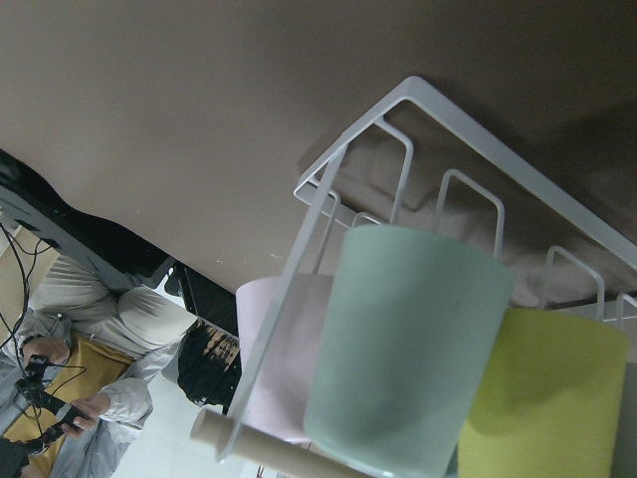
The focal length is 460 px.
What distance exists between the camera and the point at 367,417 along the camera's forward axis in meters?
0.164

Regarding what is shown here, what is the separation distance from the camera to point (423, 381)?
0.538ft

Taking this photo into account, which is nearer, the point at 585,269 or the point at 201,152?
the point at 585,269

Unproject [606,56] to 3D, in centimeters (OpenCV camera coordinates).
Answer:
(11.0, -7.1, 17.6)

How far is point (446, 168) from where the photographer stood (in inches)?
10.38

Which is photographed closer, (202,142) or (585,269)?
(585,269)

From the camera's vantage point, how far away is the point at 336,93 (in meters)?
0.243

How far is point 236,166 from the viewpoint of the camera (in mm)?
343

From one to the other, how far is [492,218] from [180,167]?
0.788 feet

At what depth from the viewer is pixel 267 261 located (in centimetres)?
49.0

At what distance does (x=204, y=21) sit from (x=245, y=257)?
29.8 centimetres

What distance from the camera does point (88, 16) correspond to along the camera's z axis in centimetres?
25.8

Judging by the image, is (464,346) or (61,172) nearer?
(464,346)

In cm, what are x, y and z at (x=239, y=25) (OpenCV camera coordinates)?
(-3.9, -10.6, 22.6)

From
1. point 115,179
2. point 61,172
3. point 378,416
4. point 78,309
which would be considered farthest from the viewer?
point 78,309

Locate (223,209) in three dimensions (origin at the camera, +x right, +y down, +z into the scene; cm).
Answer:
(-8.5, -2.9, 41.4)

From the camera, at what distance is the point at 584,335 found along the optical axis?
190mm

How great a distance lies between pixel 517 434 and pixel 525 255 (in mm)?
150

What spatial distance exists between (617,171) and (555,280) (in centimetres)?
11.8

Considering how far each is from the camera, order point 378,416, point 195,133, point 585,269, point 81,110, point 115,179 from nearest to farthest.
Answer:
point 378,416, point 585,269, point 195,133, point 81,110, point 115,179

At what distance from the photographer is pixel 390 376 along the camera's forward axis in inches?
6.46

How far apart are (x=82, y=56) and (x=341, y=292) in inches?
9.28

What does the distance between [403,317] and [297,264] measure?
83 millimetres
